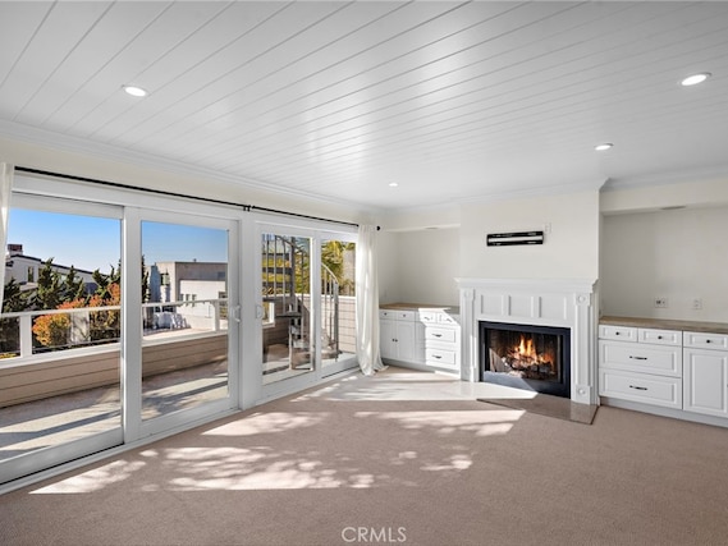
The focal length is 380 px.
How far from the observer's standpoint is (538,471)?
2.68 metres

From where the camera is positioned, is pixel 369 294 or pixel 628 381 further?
pixel 369 294

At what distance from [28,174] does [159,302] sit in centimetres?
131

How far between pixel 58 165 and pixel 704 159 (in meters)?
5.20

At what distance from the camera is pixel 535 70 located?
1.80 meters

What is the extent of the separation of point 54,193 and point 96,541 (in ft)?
7.32

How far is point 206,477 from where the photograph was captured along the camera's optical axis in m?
2.64

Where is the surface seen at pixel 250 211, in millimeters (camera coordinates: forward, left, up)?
(3955, 1191, 644)

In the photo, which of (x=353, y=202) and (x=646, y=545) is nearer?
(x=646, y=545)

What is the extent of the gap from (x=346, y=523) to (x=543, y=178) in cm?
358

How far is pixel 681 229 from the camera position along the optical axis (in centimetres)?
411

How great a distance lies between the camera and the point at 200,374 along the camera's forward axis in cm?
382

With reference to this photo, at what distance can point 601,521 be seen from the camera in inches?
84.4

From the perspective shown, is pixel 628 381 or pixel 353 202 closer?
pixel 628 381

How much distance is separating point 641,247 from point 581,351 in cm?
146

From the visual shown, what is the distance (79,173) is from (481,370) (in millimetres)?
4658

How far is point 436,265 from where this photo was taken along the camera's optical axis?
6.07 m

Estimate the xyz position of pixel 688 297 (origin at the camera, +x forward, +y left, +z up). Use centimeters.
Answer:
(408, -357, -27)

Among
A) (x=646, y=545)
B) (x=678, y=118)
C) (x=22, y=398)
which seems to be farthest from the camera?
(x=22, y=398)

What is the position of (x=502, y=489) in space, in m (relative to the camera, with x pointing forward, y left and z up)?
(2.47, -0.91, -1.43)

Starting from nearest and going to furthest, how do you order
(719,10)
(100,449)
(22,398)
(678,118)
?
1. (719,10)
2. (678,118)
3. (100,449)
4. (22,398)

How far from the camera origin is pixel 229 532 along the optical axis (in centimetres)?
209

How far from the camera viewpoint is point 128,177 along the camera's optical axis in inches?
121
